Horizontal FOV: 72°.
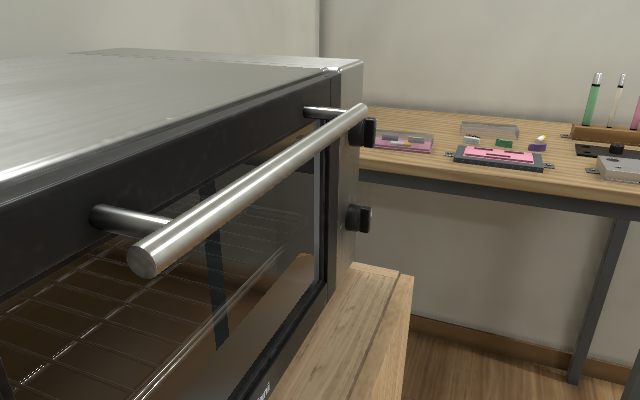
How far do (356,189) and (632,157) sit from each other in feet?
2.20

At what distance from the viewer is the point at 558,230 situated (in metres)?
1.26

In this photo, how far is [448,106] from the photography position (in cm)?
124.1

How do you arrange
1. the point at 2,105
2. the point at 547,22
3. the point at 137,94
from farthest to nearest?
1. the point at 547,22
2. the point at 137,94
3. the point at 2,105

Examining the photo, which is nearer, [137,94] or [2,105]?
[2,105]

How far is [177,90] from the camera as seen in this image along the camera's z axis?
28.6 centimetres

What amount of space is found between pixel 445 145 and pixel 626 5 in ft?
1.80

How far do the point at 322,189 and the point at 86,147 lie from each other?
0.836 feet

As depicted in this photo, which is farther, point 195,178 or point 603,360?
point 603,360

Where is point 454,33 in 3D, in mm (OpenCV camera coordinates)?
(355, -439, 1167)

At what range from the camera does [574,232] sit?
1.24 meters

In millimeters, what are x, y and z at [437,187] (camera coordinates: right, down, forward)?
(230, -24, 867)

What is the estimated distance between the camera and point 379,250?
1.50 metres

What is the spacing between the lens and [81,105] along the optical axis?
9.49 inches

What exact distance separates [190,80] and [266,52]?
74.7 centimetres

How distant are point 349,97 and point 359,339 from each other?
244 mm

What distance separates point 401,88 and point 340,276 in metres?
0.89

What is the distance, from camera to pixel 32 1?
507 millimetres

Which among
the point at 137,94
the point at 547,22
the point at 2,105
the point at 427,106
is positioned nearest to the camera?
the point at 2,105

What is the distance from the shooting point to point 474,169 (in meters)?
0.81

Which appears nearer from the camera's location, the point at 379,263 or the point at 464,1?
the point at 464,1

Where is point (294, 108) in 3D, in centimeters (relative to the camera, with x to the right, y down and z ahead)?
(-1.8, -6.5, 31.4)

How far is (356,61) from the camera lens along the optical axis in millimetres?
449
